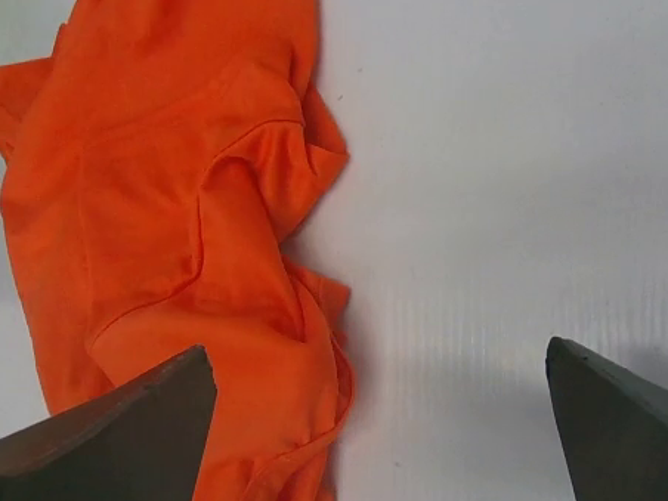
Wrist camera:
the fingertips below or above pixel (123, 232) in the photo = Below
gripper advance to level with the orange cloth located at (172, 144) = 18.5 centimetres
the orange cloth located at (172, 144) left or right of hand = Left
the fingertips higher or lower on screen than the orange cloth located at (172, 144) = Lower
